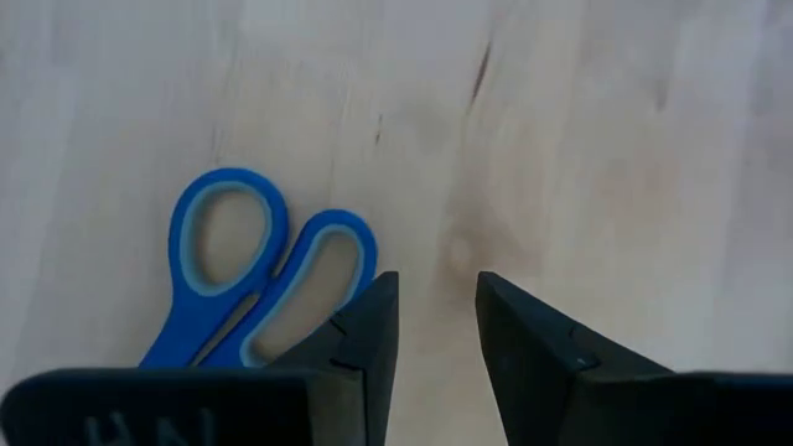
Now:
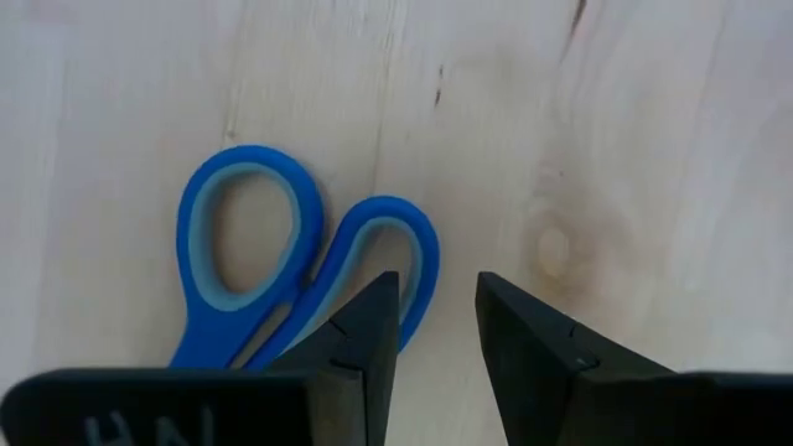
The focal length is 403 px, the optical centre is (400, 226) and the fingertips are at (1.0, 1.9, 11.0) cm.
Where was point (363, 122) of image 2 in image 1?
[321, 154]
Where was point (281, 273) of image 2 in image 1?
[254, 267]
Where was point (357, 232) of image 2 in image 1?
[315, 236]
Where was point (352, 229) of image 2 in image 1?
[311, 234]
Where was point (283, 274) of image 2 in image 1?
[255, 268]
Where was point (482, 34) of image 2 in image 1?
[410, 94]
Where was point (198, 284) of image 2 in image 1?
[185, 274]
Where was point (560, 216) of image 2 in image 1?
[465, 229]
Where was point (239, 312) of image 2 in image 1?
[218, 298]
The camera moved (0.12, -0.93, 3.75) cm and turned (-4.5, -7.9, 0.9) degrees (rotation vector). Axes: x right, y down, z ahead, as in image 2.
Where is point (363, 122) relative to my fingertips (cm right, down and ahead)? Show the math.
In image 1: (321, 154)
Lens distortion: small
Without the rotation = (321, 154) rotated by (4.5, 7.9, -0.9) degrees = (375, 123)
Disparity in x = 375 - 363 = 12 px
Pixels from centre = 375 - 400 = -25 px
Depth = (focal length · move right - pixels from centre · move ahead) / disparity = (403 · 0.12 - (-25) · 3.75) / 12 = (48.36 - (-93.75)) / 12 = 142.11 / 12 = 11.8 cm
Right of the camera = (x - centre x) · depth / focal length = (363 - 400) · 11.8 / 403 = -1.1 cm
Down from the camera = (y - centre y) · depth / focal length = (122 - 226) · 11.8 / 403 = -3.0 cm
From the fingertips = (right, down, depth) - fingertips = (-1.1, -3.0, 11.8) - (1.0, 1.9, 11.0) = (-2.1, -4.9, 0.8) cm
Between the fingers? no
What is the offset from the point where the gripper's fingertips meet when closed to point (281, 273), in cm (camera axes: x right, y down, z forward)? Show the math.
In image 1: (254, 267)
Lens distortion: small
Without the rotation = (254, 267) rotated by (4.5, 7.9, -0.9) degrees = (315, 236)
Disparity in y = 236 - 273 = -37 px
Pixels from centre = 236 - 226 = 10 px
Depth = (focal length · move down - pixels from centre · move ahead) / disparity = (403 · (-0.93) - 10 · 3.75) / (-37) = (-374.79 - 37.5) / (-37) = -412.29 / (-37) = 11.1 cm
Right of the camera = (x - centre x) · depth / focal length = (281 - 400) · 11.1 / 403 = -3.3 cm
Down from the camera = (y - centre y) · depth / focal length = (273 - 226) · 11.1 / 403 = 1.3 cm
From the fingertips = (right, down, depth) - fingertips = (-3.3, 1.3, 11.1) - (1.0, 1.9, 11.0) = (-4.3, -0.6, 0.1) cm
Between the fingers? maybe
